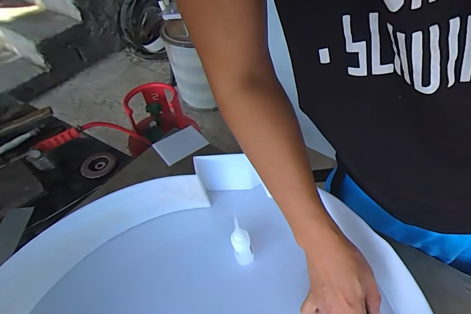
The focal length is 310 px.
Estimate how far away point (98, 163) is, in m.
0.891
